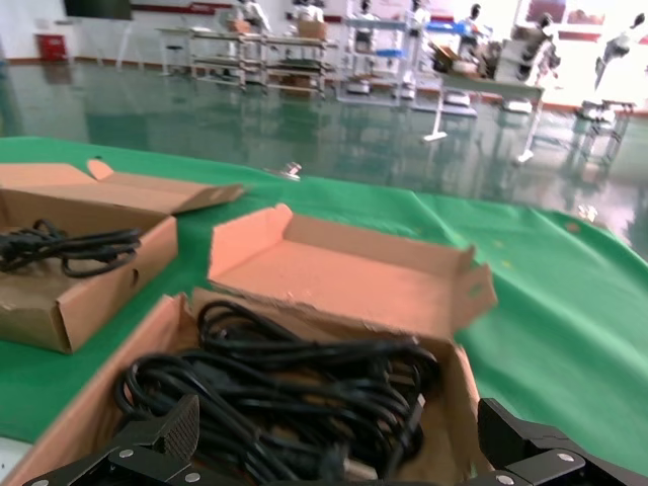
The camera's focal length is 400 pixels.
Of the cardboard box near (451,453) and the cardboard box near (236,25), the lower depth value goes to the cardboard box near (451,453).
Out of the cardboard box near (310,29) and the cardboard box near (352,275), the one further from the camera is the cardboard box near (310,29).
